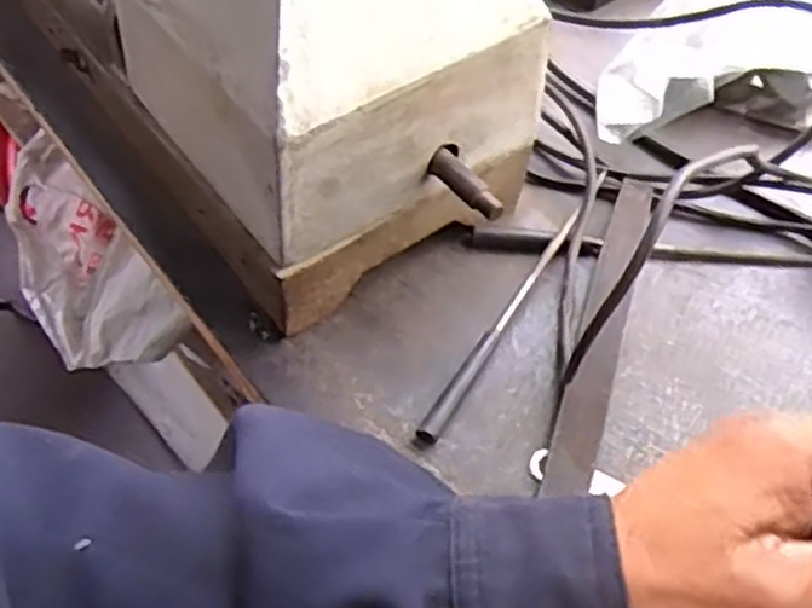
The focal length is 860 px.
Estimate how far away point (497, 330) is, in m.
0.404
